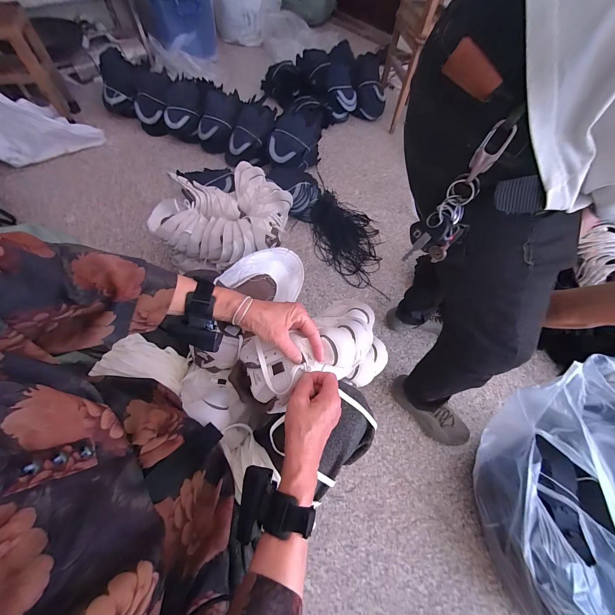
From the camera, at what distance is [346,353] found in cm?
40.5

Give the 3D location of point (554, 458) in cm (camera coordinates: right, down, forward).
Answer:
(65.5, 40.0, 71.3)

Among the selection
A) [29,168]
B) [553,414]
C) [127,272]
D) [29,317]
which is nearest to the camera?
[29,317]

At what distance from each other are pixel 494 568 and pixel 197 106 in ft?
6.864

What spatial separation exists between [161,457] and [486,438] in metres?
0.799

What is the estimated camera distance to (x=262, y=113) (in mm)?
1300

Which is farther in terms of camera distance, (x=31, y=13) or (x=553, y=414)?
(x=31, y=13)

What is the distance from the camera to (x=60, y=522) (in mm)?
186

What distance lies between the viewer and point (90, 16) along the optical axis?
166.4 centimetres

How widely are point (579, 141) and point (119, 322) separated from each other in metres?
0.515

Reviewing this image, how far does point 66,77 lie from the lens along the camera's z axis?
1.508 meters

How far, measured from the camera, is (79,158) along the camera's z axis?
4.363ft

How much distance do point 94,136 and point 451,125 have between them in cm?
171.6

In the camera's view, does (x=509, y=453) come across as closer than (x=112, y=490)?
No

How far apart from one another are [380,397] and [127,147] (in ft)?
5.843

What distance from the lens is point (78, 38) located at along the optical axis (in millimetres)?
1560

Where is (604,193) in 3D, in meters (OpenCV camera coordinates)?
(0.311, -0.119, 0.281)

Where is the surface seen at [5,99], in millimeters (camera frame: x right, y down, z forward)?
(-1314, -906, 1171)

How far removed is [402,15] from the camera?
4.236ft

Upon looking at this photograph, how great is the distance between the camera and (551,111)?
244 millimetres

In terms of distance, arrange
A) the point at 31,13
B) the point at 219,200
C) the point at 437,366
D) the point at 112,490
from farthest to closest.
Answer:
1. the point at 31,13
2. the point at 219,200
3. the point at 437,366
4. the point at 112,490

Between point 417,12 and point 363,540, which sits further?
point 417,12

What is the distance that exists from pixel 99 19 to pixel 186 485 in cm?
267.8
